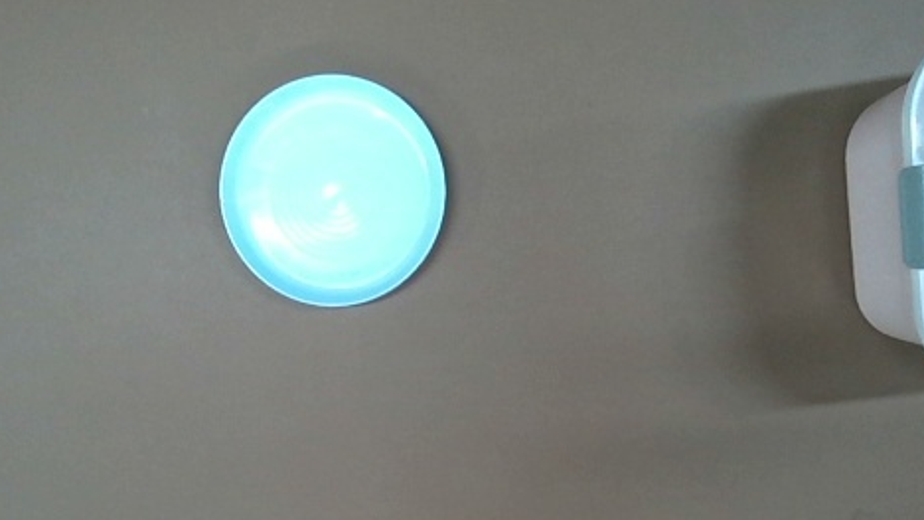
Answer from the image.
Planning a pinch grasp: is the plate near (334, 173) narrower than the 99 millimeters finger gap? (yes/no) no
Along the viewing direction, how far away is the plate near (334, 173)? 634 millimeters
